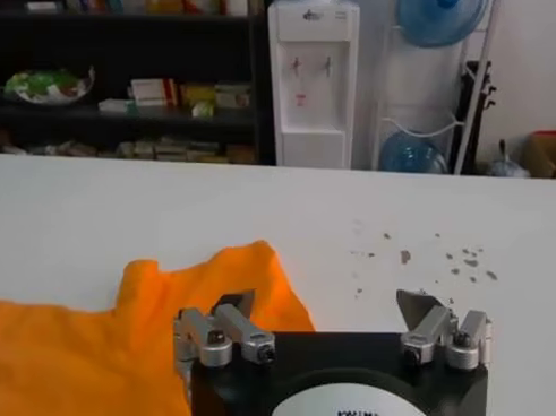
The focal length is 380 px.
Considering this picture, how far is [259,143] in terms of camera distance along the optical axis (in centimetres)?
161.9

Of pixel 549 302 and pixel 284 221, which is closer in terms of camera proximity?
pixel 549 302

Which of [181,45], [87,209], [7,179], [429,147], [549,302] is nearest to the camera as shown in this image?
[549,302]

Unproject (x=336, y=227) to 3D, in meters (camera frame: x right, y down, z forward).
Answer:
(0.057, 0.019, 0.359)

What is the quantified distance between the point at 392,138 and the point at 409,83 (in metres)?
0.251

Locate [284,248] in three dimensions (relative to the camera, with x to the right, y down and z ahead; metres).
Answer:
(0.007, 0.036, 0.338)

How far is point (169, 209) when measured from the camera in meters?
0.398

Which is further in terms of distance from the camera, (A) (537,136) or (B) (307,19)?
(A) (537,136)

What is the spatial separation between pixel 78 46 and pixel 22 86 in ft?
0.950

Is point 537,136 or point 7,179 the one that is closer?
point 7,179

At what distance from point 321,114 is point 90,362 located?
4.064 ft

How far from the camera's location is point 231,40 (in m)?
1.580

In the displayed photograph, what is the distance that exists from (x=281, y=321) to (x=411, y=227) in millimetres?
164

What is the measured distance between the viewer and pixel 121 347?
0.262 m

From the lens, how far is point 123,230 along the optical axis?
37.5cm

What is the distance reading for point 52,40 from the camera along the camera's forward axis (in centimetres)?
172.8

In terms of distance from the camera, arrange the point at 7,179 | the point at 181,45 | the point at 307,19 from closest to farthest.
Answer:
the point at 7,179 → the point at 307,19 → the point at 181,45

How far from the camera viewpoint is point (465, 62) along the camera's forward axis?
56.41 inches

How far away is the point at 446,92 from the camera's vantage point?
154.9cm

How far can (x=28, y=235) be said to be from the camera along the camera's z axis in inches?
14.76

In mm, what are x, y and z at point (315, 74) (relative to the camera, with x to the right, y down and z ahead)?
(131, -460, 1284)

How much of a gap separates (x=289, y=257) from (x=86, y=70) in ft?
5.964

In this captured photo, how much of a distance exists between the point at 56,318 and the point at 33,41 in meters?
1.909
